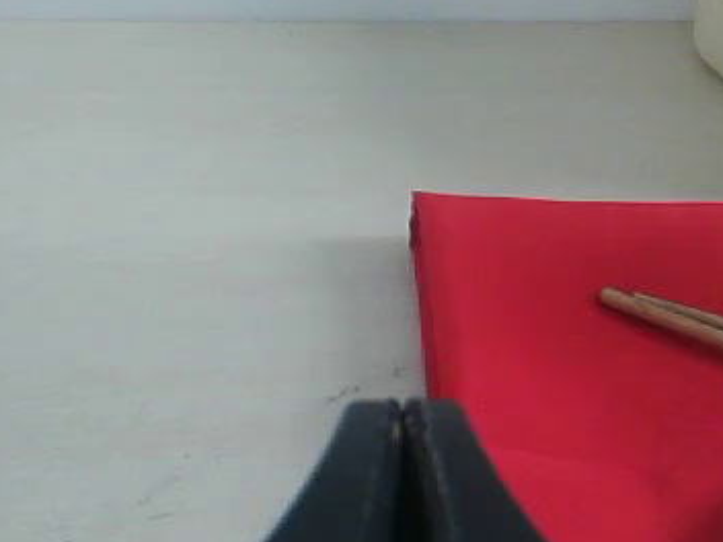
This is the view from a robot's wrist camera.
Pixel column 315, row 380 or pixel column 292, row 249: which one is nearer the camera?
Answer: Pixel column 315, row 380
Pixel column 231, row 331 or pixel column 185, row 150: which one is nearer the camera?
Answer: Pixel column 231, row 331
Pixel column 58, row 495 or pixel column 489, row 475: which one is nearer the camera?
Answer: Pixel column 489, row 475
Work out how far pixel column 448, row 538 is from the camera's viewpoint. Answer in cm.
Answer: About 8.6cm
